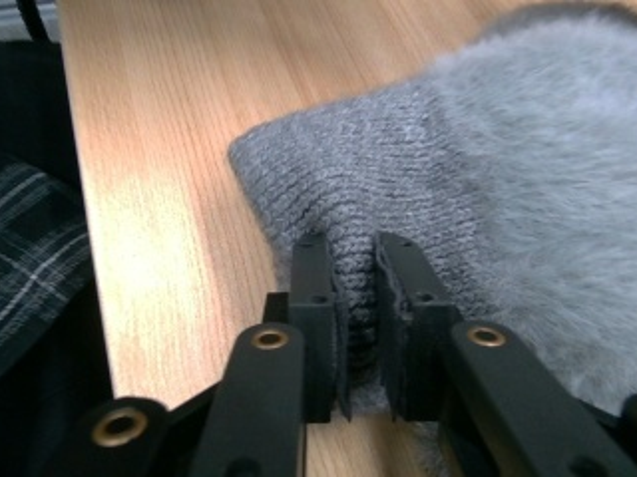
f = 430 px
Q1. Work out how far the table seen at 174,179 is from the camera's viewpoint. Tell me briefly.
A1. 5.8 inches, roughly.

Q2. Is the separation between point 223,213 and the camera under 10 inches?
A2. Yes.

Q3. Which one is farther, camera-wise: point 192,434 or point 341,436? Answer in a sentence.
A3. Point 341,436 is more distant.

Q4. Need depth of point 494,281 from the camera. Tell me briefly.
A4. 4.5 inches, roughly.

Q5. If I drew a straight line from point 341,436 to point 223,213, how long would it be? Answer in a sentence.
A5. They're about 3.0 inches apart.

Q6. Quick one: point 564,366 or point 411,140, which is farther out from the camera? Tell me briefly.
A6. Point 411,140.

